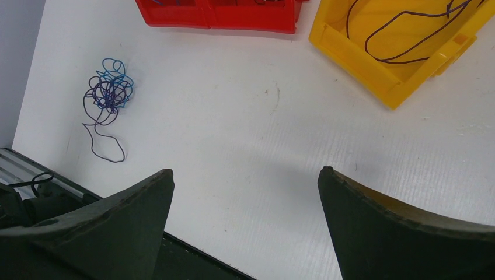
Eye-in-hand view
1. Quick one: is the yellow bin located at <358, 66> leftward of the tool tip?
no
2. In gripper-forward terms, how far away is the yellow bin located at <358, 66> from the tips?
13.4 centimeters
